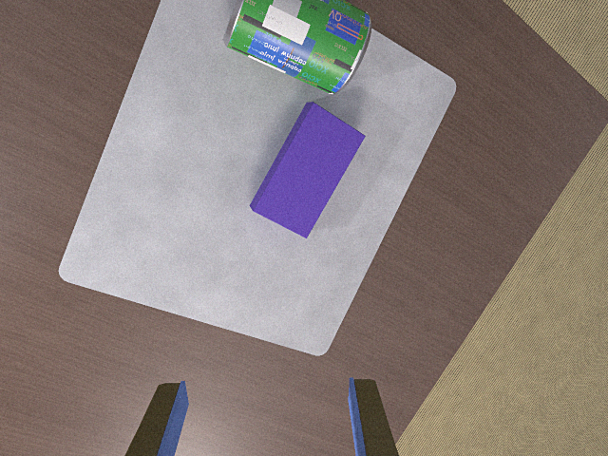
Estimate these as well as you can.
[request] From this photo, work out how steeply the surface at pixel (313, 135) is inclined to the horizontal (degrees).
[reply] Around 0 deg.
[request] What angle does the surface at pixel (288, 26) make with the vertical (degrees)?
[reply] Around 75 deg.
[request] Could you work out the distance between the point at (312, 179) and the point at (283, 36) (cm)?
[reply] Around 13 cm.
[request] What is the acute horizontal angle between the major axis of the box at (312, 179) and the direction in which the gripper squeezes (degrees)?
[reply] Around 59 deg.
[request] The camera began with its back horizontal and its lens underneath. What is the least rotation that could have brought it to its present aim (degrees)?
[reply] Around 21 deg.
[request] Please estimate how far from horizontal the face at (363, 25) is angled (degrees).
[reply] Around 30 deg.
